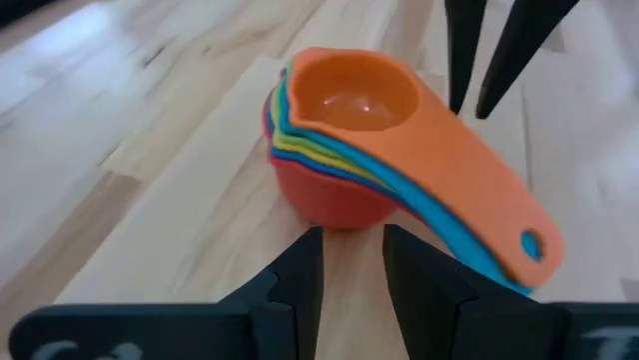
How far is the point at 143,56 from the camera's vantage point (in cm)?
27.5

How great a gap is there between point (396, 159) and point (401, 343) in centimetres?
8.6

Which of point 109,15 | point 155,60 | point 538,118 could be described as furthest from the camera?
point 109,15

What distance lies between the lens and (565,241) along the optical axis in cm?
18.1

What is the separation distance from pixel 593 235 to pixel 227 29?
0.327m

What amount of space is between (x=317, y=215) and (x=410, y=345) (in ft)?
0.296

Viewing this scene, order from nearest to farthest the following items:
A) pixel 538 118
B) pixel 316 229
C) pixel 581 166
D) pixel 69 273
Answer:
1. pixel 316 229
2. pixel 69 273
3. pixel 581 166
4. pixel 538 118

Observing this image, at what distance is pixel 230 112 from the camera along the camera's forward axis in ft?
0.775

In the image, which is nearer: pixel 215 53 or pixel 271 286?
pixel 271 286

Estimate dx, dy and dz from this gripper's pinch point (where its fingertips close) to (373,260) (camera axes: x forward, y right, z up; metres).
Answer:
(0.061, 0.017, -0.021)

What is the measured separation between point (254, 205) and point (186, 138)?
74 mm

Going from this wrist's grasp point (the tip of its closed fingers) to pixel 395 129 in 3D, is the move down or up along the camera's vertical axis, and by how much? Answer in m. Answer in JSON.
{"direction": "up", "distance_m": 0.041}

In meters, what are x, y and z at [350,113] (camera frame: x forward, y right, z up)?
(0.167, 0.015, 0.036)

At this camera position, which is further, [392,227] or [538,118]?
[538,118]

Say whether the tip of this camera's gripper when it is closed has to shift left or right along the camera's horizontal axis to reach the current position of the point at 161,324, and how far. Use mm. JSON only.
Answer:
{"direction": "left", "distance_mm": 28}

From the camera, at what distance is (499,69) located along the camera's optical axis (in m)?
0.133

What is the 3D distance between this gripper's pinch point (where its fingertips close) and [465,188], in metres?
0.047

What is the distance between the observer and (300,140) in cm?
13.4

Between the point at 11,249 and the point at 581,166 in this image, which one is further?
the point at 581,166

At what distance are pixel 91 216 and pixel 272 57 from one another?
184 mm

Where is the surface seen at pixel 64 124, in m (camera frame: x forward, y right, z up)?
(0.222, -0.180, 0.041)

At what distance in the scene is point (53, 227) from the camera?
0.175m

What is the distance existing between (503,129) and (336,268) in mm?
165

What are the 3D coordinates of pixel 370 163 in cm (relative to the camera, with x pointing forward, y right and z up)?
(12.4, 1.8, 0.8)

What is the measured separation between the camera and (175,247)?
0.560 feet

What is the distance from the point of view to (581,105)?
10.09 inches

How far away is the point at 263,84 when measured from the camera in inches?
10.13
